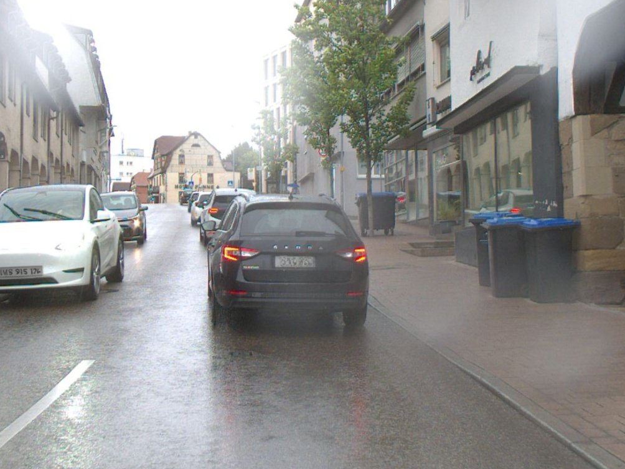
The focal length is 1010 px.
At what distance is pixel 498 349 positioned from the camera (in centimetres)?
971

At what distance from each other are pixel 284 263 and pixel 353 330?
3.18ft

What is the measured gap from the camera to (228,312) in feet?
34.1

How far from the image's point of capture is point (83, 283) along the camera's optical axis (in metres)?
14.0

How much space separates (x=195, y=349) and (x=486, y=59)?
9679mm

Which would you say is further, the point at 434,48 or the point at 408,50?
the point at 408,50

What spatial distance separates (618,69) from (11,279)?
8.76 meters

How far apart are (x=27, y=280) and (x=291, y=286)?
4868 millimetres

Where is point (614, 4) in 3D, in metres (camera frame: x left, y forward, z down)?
(-3.67, 12.38, -2.67)

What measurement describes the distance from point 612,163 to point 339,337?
16.1ft

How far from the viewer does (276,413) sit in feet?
33.6

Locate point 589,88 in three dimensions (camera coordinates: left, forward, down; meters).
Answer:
(-3.71, 13.67, -1.87)

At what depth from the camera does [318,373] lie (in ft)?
34.4

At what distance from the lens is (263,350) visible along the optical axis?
10.4m

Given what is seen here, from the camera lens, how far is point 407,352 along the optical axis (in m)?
9.92

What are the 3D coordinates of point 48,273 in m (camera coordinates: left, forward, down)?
(3.64, 13.71, 0.51)

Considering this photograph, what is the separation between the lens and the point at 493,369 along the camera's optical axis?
28.8 ft

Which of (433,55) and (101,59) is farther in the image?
(101,59)

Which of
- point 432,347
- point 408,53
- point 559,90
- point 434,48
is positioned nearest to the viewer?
point 432,347

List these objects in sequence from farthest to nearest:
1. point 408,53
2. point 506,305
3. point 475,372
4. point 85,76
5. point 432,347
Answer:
point 85,76
point 408,53
point 506,305
point 432,347
point 475,372

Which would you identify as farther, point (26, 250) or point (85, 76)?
point (85, 76)

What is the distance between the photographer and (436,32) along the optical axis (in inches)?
1186

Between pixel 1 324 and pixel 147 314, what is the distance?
1.80 metres
